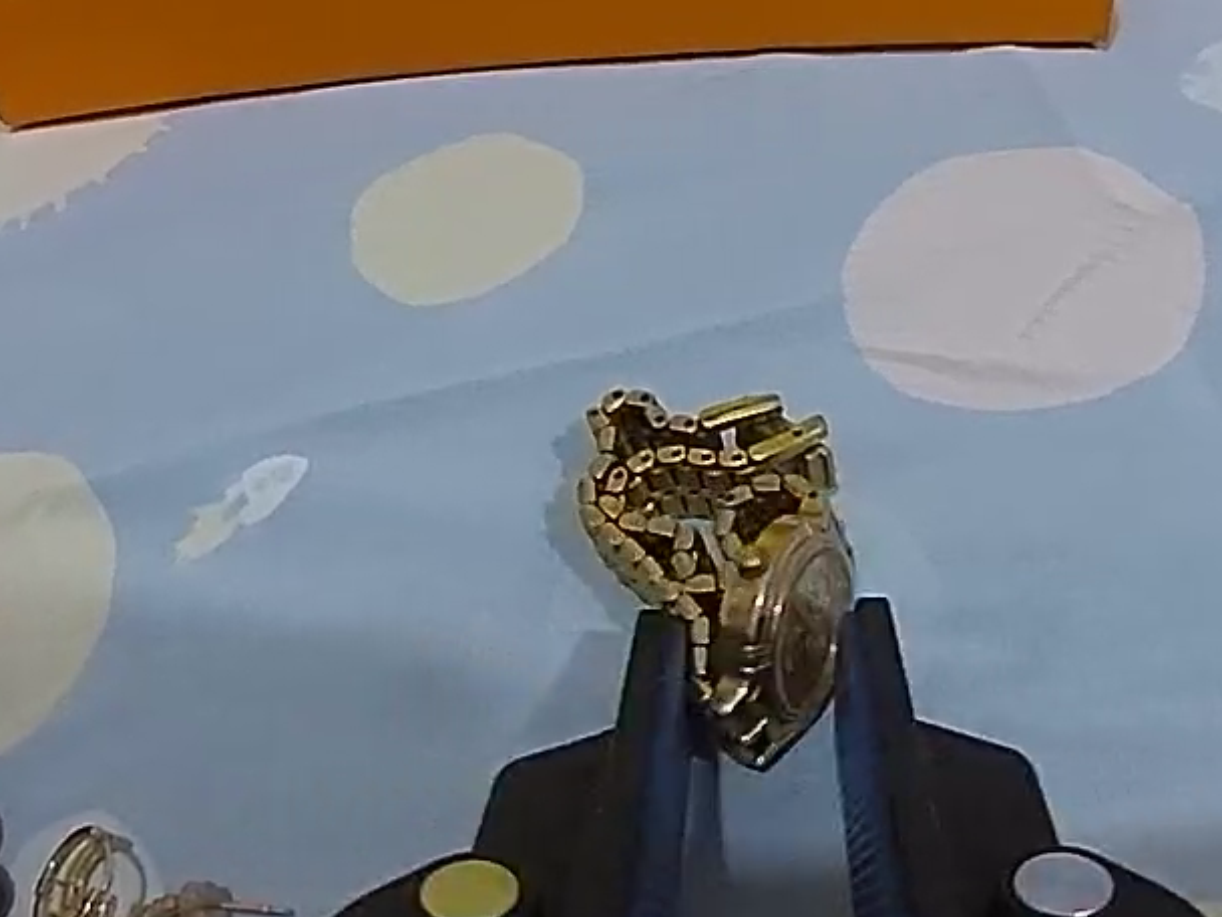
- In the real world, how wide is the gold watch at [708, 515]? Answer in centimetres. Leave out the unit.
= 2.3
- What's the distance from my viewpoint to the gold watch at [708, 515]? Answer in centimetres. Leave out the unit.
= 13.3
